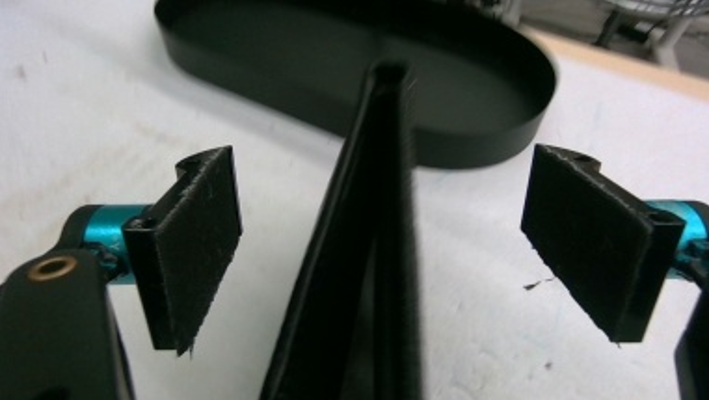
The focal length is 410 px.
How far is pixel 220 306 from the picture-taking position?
0.176 meters

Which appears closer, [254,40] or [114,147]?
[114,147]

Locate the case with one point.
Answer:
[378,203]

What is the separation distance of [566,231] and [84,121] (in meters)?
0.271

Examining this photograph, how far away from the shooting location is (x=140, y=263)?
0.071 meters

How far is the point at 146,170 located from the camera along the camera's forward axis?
22.5 cm

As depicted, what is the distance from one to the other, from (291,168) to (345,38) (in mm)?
152

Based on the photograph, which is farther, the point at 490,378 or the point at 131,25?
the point at 131,25

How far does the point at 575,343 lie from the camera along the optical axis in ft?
0.575

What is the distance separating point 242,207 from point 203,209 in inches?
4.98

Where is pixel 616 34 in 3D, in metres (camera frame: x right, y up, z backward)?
(1.127, 0.713, -1.728)

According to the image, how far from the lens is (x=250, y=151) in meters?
0.239

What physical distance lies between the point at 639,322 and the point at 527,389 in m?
0.095

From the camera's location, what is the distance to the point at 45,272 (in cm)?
6.5

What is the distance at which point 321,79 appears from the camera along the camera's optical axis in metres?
0.290

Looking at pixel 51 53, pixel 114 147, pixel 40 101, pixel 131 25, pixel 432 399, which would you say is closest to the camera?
pixel 432 399

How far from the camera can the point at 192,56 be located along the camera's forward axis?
0.264 m

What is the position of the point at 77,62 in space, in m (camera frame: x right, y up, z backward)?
(-0.203, 0.101, -0.289)

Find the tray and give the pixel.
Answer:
(233, 58)
